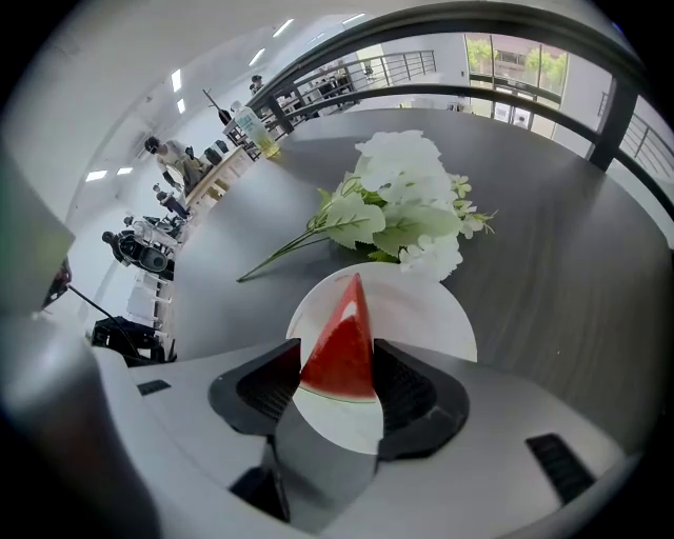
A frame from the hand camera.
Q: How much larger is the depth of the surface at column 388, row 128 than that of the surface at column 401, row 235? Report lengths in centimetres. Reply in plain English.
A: By about 15.1cm.
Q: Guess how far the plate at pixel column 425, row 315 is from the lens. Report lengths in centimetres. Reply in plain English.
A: About 9.8cm.
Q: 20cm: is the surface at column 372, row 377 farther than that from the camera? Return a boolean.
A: false
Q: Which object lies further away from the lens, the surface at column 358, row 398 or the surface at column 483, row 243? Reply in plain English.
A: I think the surface at column 483, row 243.
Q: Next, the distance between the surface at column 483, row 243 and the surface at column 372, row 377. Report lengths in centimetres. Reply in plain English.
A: Approximately 13.6cm.
